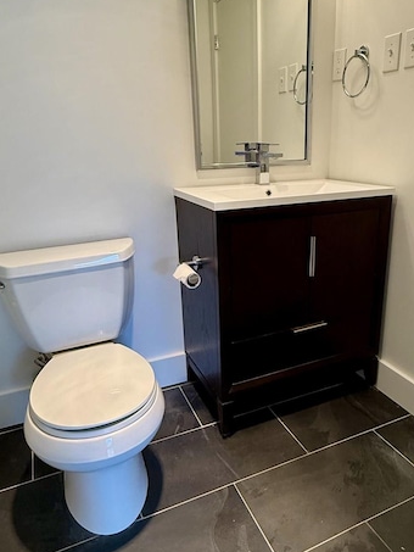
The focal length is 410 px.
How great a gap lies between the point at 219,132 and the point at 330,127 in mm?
547

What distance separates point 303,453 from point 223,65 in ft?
5.01

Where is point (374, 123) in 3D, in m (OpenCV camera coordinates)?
(0.68, -0.62, 1.60)

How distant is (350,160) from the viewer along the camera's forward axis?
1.78 metres

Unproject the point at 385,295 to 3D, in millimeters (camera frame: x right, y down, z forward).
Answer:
(763, 78, 1687)

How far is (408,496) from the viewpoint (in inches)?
50.0

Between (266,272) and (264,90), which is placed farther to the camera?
(264,90)

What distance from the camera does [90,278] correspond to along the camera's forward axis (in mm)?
1477

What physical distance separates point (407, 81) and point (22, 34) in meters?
1.33

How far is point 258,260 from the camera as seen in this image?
1.43 m

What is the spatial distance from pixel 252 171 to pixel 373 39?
69cm

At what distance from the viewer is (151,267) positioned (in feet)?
5.84

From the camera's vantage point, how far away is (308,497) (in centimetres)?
131

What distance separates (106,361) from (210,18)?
1.33 m

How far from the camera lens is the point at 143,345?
6.12ft

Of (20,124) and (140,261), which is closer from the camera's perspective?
(20,124)

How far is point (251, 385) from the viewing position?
1.56m

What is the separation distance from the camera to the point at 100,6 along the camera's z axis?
1.46 metres

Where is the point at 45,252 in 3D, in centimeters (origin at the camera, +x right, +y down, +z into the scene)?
(-56, -9, 151)

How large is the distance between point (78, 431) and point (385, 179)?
55.1 inches
